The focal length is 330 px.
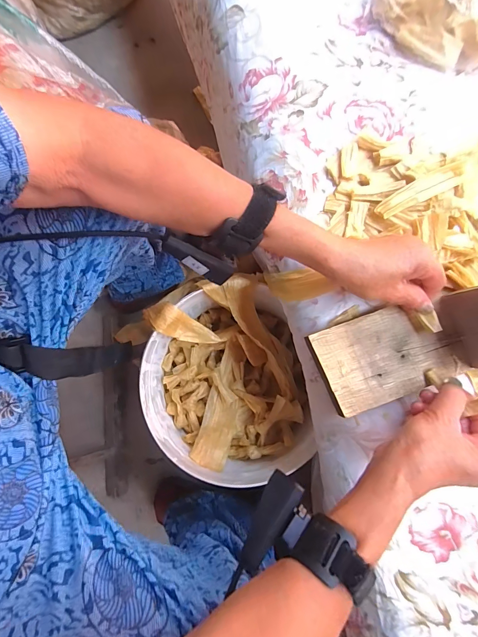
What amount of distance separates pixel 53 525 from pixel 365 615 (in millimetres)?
311

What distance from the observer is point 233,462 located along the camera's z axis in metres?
0.482

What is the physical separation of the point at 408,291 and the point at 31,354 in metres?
0.349

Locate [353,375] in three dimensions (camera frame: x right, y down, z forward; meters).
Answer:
(0.110, 0.053, 0.325)

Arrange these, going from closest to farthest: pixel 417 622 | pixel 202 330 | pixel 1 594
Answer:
pixel 1 594 → pixel 417 622 → pixel 202 330

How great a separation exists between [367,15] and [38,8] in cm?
73.3

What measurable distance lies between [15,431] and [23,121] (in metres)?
0.240

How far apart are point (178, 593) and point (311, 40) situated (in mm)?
568

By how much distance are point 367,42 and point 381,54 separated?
0.084 ft

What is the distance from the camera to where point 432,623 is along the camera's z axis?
0.316m

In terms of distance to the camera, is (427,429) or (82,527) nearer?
(427,429)

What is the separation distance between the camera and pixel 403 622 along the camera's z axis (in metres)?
0.317

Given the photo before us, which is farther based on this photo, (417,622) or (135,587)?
(417,622)

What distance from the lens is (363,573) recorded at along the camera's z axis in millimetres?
223

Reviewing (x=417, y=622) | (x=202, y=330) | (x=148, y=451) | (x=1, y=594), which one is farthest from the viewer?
(x=148, y=451)

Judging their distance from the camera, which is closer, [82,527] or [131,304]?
[82,527]

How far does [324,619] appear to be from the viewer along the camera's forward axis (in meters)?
0.224

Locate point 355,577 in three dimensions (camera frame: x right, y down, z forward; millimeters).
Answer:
(74, 164, 223)

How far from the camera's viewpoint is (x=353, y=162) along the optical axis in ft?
1.159

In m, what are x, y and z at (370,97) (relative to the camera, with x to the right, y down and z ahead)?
(0.149, -0.253, 0.367)

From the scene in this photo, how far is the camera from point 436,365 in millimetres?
334

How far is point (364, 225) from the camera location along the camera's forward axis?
0.349m

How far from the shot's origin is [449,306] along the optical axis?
0.326 m
